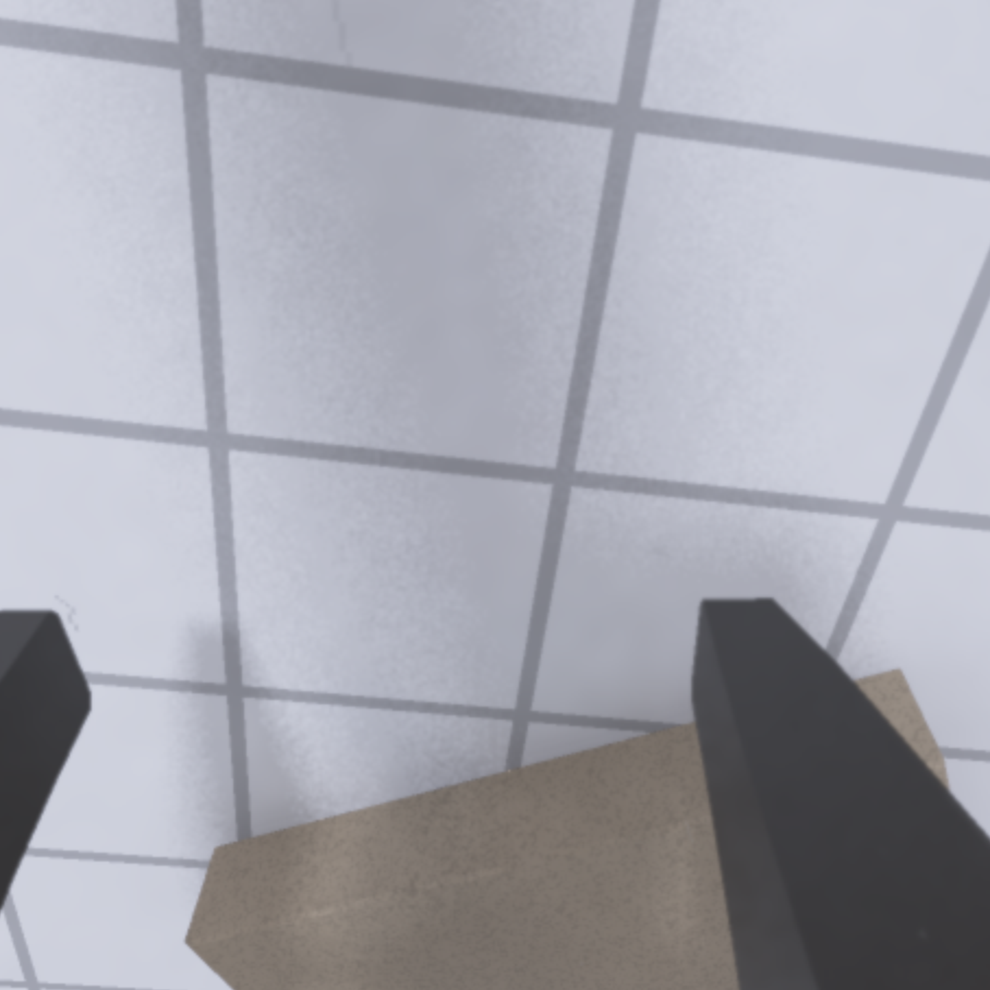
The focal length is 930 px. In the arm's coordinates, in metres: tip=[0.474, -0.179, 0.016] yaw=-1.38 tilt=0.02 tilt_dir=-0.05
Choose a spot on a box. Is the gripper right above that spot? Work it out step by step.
Box: pixel (498, 899)
Spot straight below the gripper: (416, 478)
Error right in the image ≈ 0.009 m
Error up in the image ≈ -0.074 m
Image right, in the arm's axes = (cos(yaw), sin(yaw)) = (cos(-1.38), sin(-1.38)) = (0.190, -0.982)
Image up, in the arm's axes = (-sin(yaw), cos(yaw)) = (0.982, 0.190)
Move = error right · image right + error up · image up = 0.009 · (0.190, -0.982) + (-0.074) · (0.982, 0.190) = (-0.071, -0.023) m
Target = tip + move = (0.474, -0.179) + (-0.071, -0.023) = (0.403, -0.202) m
Length of the move = √((-0.071)² + (-0.023)²) = 0.075 m
Lined up (within 0.02 m)? 0.075 ≥ 0.02, so no
